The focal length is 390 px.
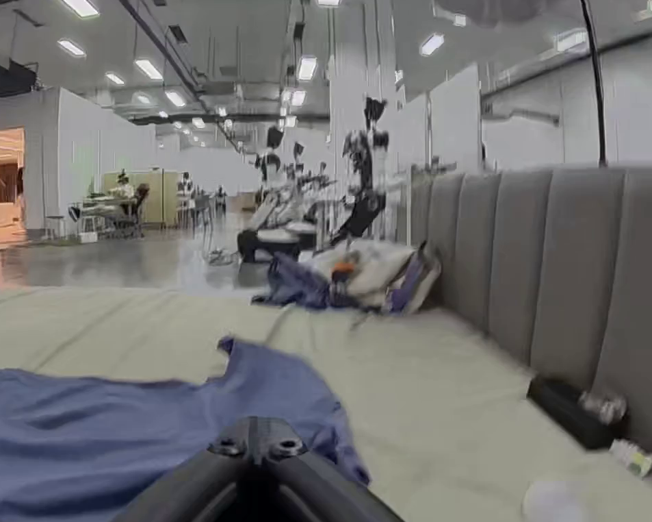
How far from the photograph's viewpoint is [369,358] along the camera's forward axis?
683 mm

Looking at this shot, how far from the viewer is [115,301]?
3.166 feet

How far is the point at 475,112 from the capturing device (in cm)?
259.2

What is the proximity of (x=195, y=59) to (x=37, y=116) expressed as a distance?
143.54 inches

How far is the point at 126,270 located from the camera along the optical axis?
12.734 feet

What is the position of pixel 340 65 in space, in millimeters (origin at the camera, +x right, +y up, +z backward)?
(337, 3289, -6093)

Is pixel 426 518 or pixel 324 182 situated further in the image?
pixel 324 182

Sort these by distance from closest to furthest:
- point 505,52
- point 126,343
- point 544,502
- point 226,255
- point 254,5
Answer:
point 544,502 → point 126,343 → point 226,255 → point 254,5 → point 505,52

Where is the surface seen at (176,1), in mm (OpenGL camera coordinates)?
(-2767, 5235, -6236)

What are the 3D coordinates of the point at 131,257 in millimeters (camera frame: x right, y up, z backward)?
(-2492, 42, -4583)

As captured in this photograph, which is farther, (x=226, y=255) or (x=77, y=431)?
(x=226, y=255)

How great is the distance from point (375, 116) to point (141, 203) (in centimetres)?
546.6

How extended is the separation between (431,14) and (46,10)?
7.39 metres

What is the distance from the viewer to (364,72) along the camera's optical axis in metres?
6.11

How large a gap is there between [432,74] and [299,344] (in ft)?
28.18

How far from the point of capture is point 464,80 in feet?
8.94

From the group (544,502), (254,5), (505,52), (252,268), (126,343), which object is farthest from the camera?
(505,52)

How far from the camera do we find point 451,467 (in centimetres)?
38.6

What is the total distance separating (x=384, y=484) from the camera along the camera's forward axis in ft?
1.18

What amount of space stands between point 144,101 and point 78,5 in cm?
362.8

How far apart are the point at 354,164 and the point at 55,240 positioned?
567.6 cm

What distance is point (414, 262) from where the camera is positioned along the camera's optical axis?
3.263 feet

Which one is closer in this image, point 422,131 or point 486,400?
point 486,400
